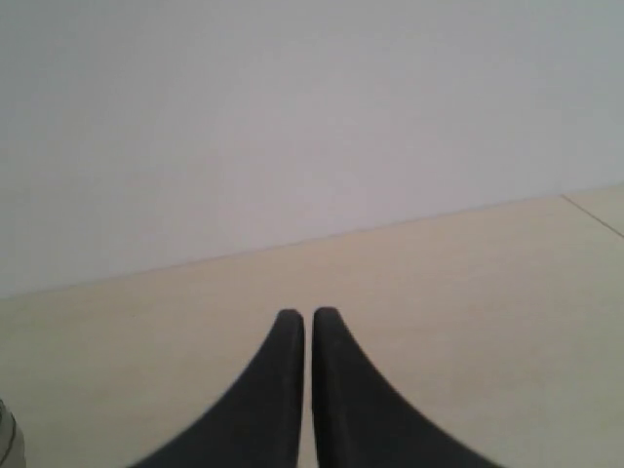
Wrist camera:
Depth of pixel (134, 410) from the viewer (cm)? 45.6 cm
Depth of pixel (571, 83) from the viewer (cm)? 63.1 cm
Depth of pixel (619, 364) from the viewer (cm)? 40.9 cm
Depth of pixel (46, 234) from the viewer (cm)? 69.8 cm
